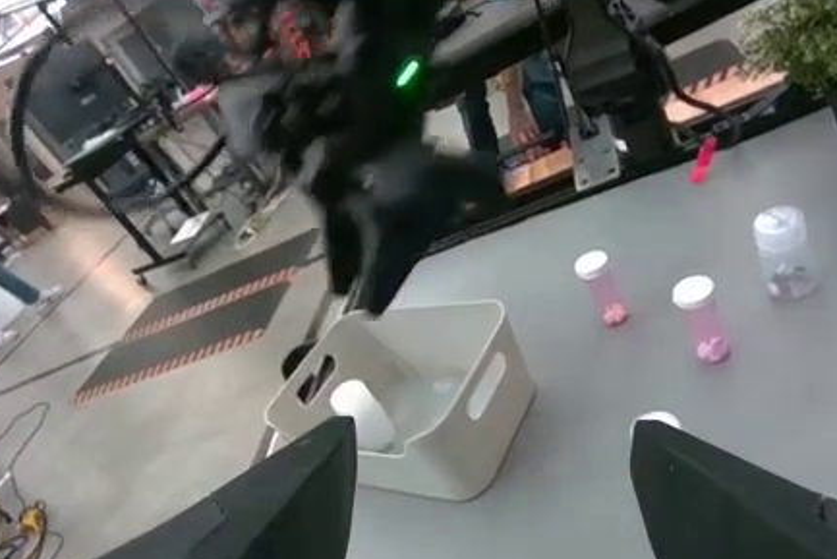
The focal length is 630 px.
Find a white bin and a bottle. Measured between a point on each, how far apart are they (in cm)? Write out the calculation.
White bin: at (437, 360), depth ~ 56.9 cm
Bottle: at (779, 233), depth ~ 42.4 cm
Difference in the image plane ~ 25.1 cm
Depth difference = 56.9 - 42.4 = 14.5 cm
Straight-line distance = sqrt(difference in the image plane**2 + depth difference**2) = sqrt(25.1**2 + 14.5**2) = 29.0 cm
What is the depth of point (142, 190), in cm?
398.5
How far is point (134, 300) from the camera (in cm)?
389.9
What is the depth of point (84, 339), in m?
3.784
